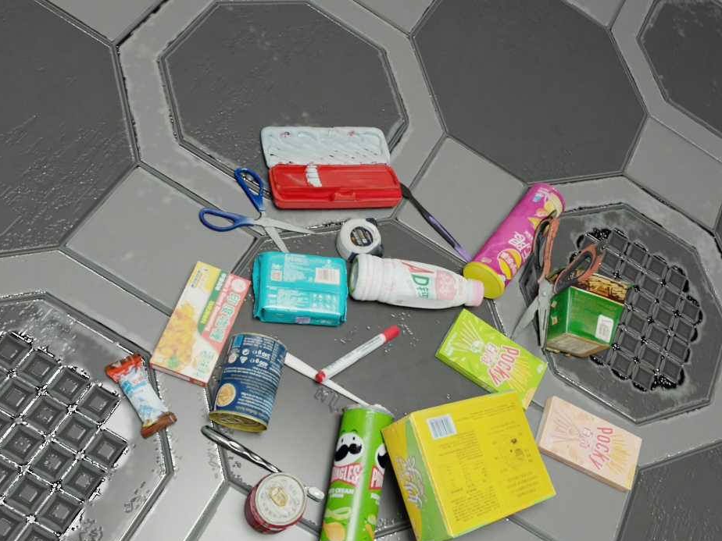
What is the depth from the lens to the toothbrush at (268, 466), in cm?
91.8
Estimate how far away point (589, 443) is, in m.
1.054
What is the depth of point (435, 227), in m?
1.136
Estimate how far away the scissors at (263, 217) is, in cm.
105.1
